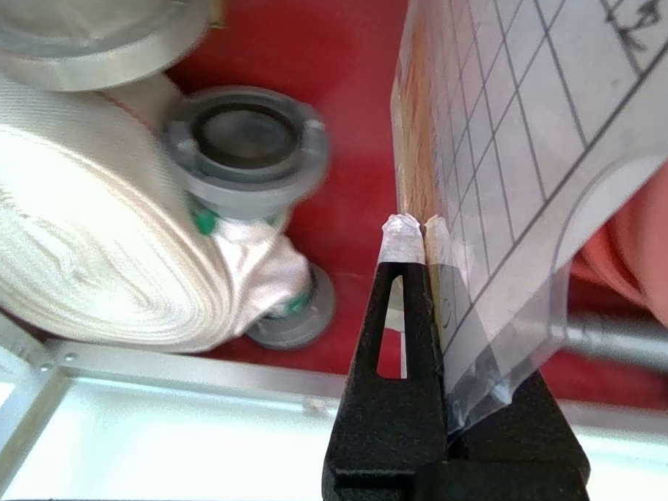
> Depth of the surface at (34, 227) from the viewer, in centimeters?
31.3
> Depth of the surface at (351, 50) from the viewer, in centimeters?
31.9
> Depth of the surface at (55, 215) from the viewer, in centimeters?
30.4
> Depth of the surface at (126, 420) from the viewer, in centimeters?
45.9
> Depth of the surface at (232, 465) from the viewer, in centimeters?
43.7
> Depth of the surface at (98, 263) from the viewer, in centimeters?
34.5
